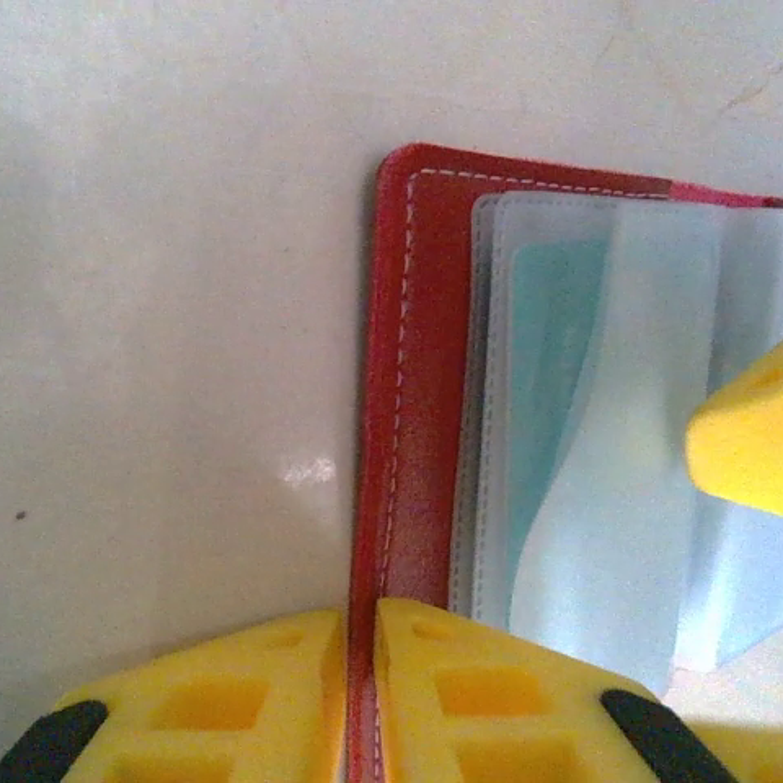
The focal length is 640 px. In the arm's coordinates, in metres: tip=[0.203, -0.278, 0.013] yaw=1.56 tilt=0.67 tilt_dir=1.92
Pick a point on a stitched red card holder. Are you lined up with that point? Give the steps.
Stitched red card holder: pixel (416, 376)
Spot straight below the gripper: (354, 629)
Error right in the picture ≈ 0.009 m
Error up in the picture ≈ 0.037 m
Picture right, in the arm's axes = (cos(yaw), sin(yaw)) = (cos(1.56), sin(1.56)) = (0.011, 1.000)
Picture up, in the arm's axes = (-sin(yaw), cos(yaw)) = (-1.000, 0.011)
Move = error right × picture right + error up × picture up = 0.009 × (0.011, 1.000) + 0.037 × (-1.000, 0.011) = (-0.037, 0.009) m
Target = tip + move = (0.203, -0.278) + (-0.037, 0.009) = (0.166, -0.269) m
Length of the move = √((-0.037)² + 0.009²) = 0.038 m
Lined up (within 0.02 m)? 0.038 ≥ 0.02, so no
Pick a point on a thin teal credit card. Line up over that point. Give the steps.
Thin teal credit card: pixel (547, 376)
Spot straight below the gripper: (354, 629)
Error right in the picture ≈ 0.029 m
Error up in the picture ≈ 0.035 m
Picture right, in the arm's axes = (cos(yaw), sin(yaw)) = (cos(1.56), sin(1.56)) = (0.011, 1.000)
Picture up, in the arm's axes = (-sin(yaw), cos(yaw)) = (-1.000, 0.011)
Move = error right × picture right + error up × picture up = 0.029 × (0.011, 1.000) + 0.035 × (-1.000, 0.011) = (-0.035, 0.029) m
Target = tip + move = (0.203, -0.278) + (-0.035, 0.029) = (0.168, -0.249) m
Length of the move = √((-0.035)² + 0.029²) = 0.045 m
Already lined up (within 0.02 m)? 0.045 ≥ 0.02, so no
